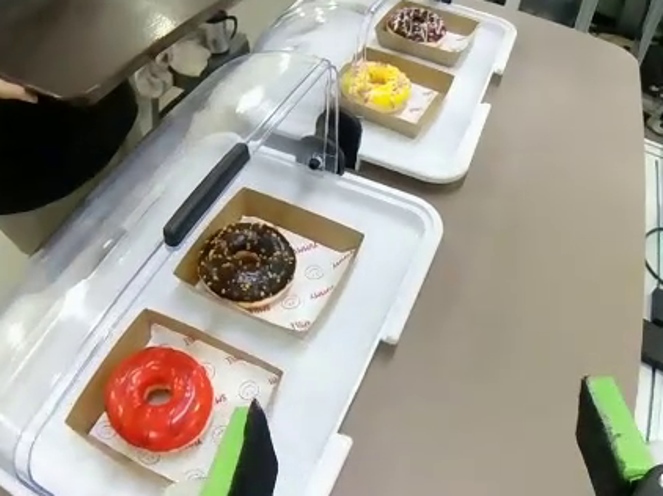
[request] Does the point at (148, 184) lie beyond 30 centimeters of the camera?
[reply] Yes.
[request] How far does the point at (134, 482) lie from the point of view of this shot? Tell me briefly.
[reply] Roughly 41.9 centimeters.
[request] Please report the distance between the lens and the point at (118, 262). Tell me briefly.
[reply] Looks like 33.1 centimeters.
